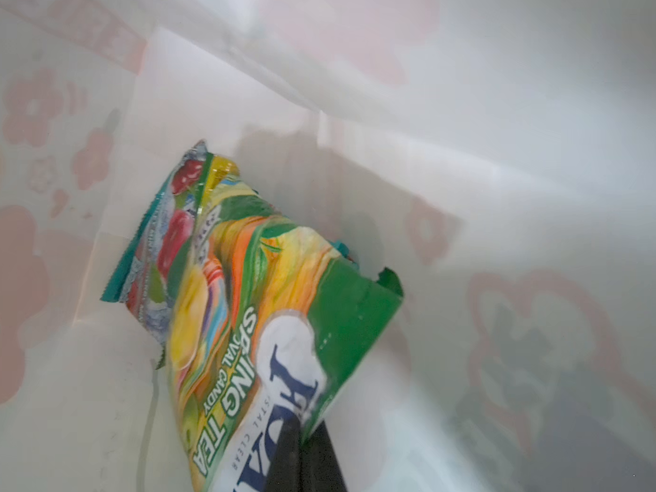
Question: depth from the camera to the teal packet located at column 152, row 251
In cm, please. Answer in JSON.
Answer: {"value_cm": 19.0}

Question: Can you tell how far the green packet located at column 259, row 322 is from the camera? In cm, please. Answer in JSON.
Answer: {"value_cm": 11.0}

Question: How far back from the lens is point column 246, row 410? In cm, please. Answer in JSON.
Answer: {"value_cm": 10.3}

